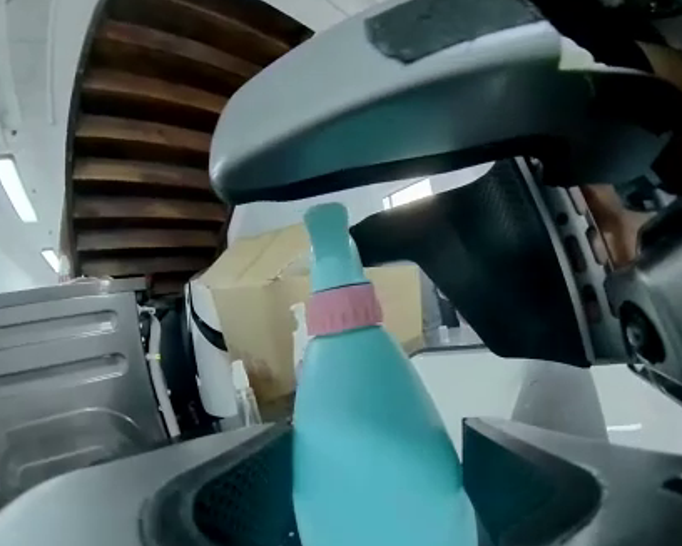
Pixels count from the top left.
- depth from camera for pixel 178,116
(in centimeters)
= 138.9
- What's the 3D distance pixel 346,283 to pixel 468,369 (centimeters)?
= 42.7
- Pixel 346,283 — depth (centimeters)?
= 6.5
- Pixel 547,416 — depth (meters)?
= 0.172
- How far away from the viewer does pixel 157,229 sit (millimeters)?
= 1819
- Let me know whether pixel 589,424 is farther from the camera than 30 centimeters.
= no
